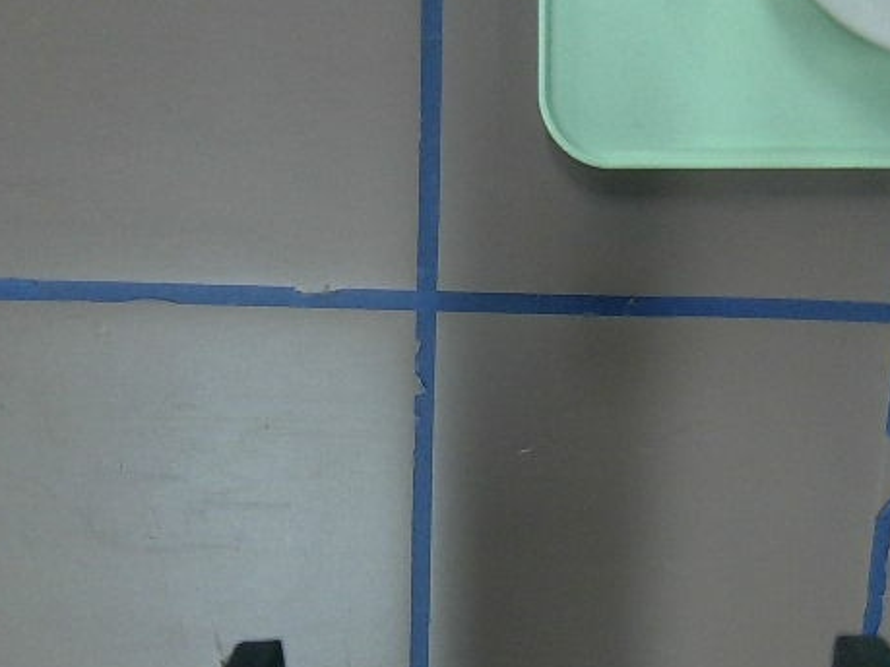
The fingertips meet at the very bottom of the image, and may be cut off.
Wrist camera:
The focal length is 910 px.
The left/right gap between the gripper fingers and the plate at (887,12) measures 6.4 inches right.
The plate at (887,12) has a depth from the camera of 16.2 inches.
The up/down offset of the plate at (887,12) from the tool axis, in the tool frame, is 7.0 inches up.
